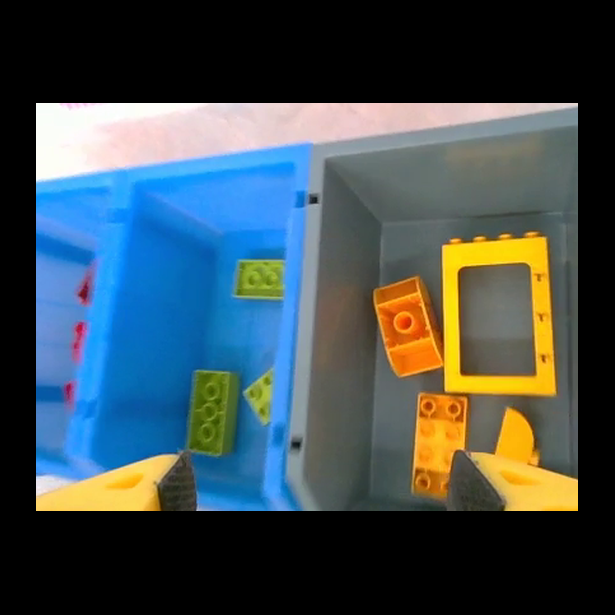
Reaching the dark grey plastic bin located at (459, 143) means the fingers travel 3 inches to the right, 1 inch up and 8 inches forward.
